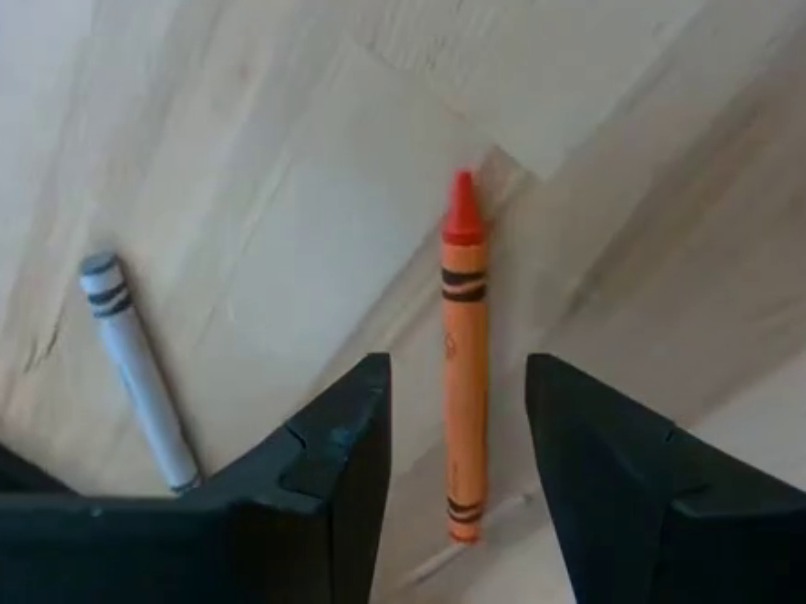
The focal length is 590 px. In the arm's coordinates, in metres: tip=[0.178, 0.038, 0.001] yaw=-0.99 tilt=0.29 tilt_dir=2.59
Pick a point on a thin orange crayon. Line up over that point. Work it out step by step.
Thin orange crayon: at (459, 355)
Spot straight below the gripper: (477, 358)
Offset right in the picture: about -0.003 m
Offset up in the picture: about 0.001 m
Picture right, in the arm's axes = (cos(yaw), sin(yaw)) = (cos(-0.99), sin(-0.99)) = (0.549, -0.836)
Picture up, in the arm's axes = (-sin(yaw), cos(yaw)) = (0.836, 0.549)
Move = offset right * picture right + offset up * picture up = -0.003 * (0.549, -0.836) + 0.001 * (0.836, 0.549) = (-0.001, 0.003) m
Goal = tip + move = (0.178, 0.038) + (-0.001, 0.003) = (0.177, 0.041) m
Distance to move = sqrt((-0.001)^2 + 0.003^2) = 0.003 m
Lined up already (within 0.02 m)? 0.003 < 0.02, so yes
